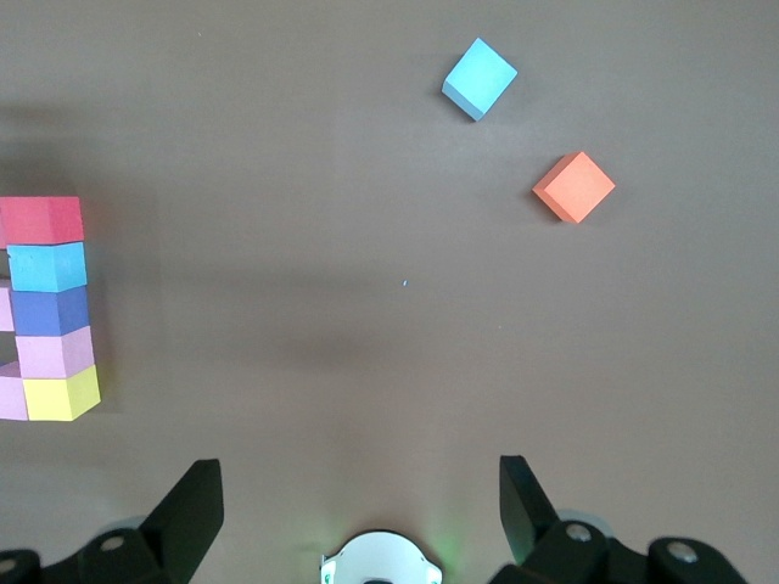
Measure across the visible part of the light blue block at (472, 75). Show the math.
True size ≈ 6.0 cm
Edges: (458, 63), (498, 96)
Apparent size = sqrt((498 - 458)^2 + (96 - 63)^2) = 52 px
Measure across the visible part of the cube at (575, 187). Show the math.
True size ≈ 7.1 cm
Edges: (553, 166), (595, 207)
Apparent size = sqrt((595 - 553)^2 + (207 - 166)^2) = 59 px
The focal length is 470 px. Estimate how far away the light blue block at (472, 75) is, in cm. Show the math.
Depth = focal length * true size / apparent size = 470 * 6.0 / 52 = 54.2 cm
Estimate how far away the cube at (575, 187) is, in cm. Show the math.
Depth = focal length * true size / apparent size = 470 * 7.1 / 59 = 56.6 cm
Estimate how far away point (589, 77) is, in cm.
58.7
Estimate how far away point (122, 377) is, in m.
0.691
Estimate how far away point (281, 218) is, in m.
0.636
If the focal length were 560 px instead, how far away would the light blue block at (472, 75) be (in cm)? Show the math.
Depth = focal length * true size / apparent size = 560 * 6.0 / 52 = 64.6 cm
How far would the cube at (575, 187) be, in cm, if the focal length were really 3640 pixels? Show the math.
Depth = focal length * true size / apparent size = 3640 * 7.1 / 59 = 438.0 cm
